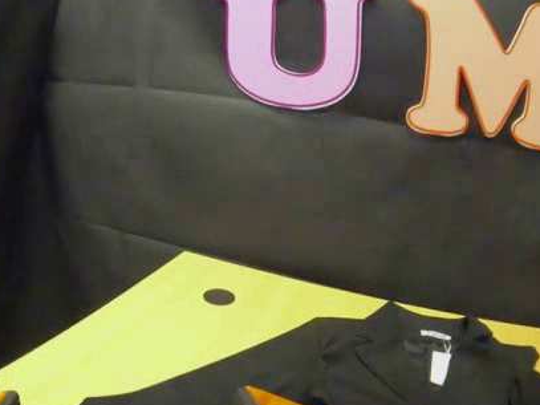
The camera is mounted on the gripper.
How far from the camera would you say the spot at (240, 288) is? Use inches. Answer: 26.9 in
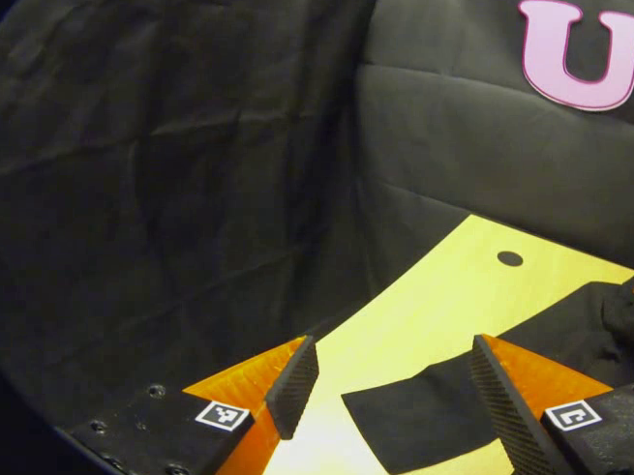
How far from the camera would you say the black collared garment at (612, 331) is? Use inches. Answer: 10.2 in
